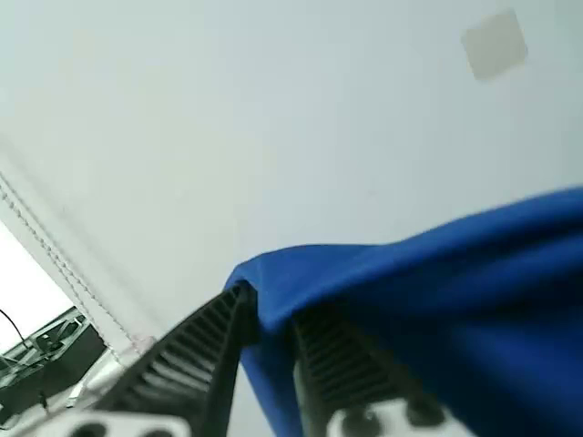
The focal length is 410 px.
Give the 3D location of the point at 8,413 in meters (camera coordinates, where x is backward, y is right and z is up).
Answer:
(-0.654, -0.451, -0.312)

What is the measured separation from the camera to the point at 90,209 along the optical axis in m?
0.522

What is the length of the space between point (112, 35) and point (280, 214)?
28.6 centimetres

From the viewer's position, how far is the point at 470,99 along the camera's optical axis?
1.695 feet

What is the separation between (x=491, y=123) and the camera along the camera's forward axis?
1.727 feet

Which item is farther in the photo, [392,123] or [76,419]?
[392,123]

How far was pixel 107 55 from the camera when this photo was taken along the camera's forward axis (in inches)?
18.59

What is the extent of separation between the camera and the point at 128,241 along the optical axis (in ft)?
1.772

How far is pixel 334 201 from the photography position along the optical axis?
21.42 inches

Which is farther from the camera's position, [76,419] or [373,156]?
[373,156]

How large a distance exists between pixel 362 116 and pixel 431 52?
0.360ft

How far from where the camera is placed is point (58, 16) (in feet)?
1.493

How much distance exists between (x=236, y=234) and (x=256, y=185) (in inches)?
2.85

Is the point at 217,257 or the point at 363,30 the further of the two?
the point at 217,257

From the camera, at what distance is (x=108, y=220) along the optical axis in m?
0.529

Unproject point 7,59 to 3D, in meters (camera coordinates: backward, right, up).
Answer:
(-0.463, -0.319, 0.181)

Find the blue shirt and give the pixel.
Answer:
[436,299]

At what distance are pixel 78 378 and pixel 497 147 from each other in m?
0.686
